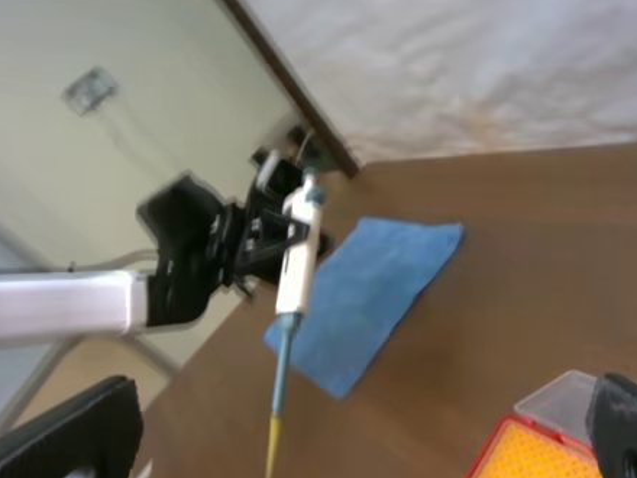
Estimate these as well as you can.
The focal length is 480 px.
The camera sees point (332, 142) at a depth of 46.5 in.
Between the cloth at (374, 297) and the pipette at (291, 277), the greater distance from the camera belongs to the cloth.
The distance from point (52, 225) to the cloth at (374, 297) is 55.2 in.
